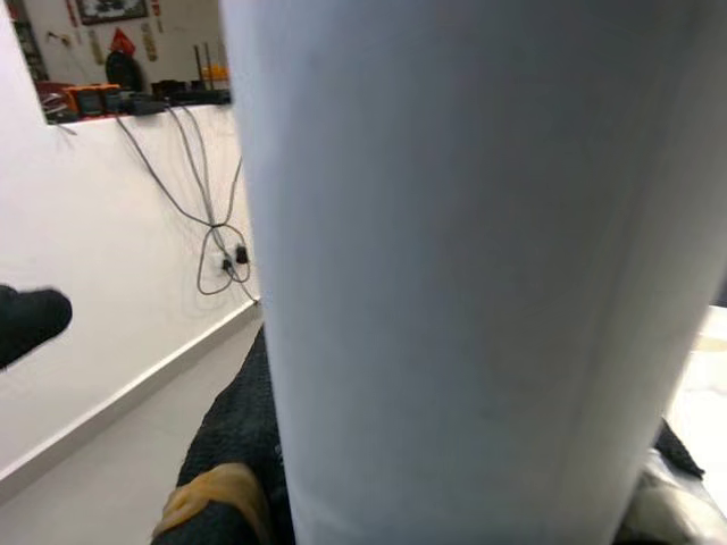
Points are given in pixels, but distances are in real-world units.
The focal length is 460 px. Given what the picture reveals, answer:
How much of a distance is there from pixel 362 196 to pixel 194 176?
4.444ft

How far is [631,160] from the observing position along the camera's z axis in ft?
0.136

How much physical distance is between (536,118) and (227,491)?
6.0 cm

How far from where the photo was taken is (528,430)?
0.052m

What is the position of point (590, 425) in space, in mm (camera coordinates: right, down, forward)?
(27, 18, 52)

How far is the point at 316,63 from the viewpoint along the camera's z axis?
43 mm

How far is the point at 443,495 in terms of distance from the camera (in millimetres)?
56

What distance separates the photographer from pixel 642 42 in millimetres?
38

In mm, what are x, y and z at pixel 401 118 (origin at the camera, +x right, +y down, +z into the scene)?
(4, -14, 42)

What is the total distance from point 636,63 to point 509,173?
1.4cm

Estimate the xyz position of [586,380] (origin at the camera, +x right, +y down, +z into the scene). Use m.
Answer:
(0.025, 0.012, 0.050)

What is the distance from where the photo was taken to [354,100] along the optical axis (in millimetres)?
43

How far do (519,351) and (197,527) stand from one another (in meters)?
0.046

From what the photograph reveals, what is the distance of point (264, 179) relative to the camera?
0.052m

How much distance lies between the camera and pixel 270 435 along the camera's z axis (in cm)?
6.9

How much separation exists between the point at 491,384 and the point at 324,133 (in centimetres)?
3.2

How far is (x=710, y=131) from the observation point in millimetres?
42

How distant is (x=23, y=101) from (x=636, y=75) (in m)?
1.144
